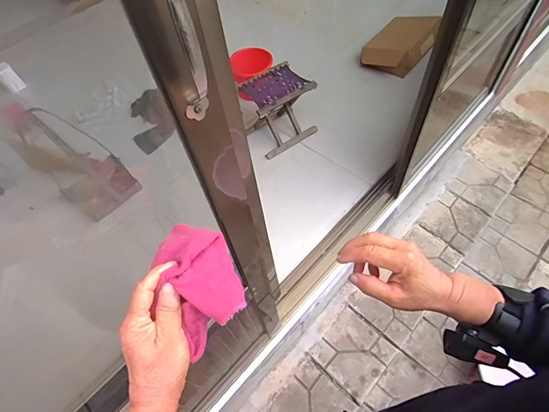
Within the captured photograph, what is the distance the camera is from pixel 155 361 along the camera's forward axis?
1.018 feet

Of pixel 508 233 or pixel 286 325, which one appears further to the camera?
pixel 508 233

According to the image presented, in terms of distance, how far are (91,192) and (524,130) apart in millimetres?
2024

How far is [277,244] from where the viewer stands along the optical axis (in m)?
1.32

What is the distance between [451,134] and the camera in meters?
1.42

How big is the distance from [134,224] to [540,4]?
6.292 ft

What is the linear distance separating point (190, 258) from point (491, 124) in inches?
73.23

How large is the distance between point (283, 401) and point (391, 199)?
81.5 centimetres

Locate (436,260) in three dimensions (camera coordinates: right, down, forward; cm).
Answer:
(64.2, 21.5, 135.2)

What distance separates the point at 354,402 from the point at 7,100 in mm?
2011

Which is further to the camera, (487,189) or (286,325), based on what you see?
(487,189)

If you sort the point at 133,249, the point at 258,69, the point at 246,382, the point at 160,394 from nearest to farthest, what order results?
the point at 160,394 < the point at 246,382 < the point at 133,249 < the point at 258,69

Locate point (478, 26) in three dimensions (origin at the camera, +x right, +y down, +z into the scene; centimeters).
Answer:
(125.5, -110.5, 209.6)

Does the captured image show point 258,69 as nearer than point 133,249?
No

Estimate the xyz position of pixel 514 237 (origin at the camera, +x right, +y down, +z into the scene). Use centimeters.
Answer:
(102.8, 13.6, 146.1)

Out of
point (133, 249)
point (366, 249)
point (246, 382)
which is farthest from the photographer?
point (133, 249)

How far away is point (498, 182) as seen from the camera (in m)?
1.52

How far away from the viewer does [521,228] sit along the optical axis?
1477 mm

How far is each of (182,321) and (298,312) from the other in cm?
85.5

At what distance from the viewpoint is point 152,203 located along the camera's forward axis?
152.0 centimetres

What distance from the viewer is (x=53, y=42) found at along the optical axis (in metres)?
1.93

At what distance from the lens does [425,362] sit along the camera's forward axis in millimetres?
1264

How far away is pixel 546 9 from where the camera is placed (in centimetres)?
146.2
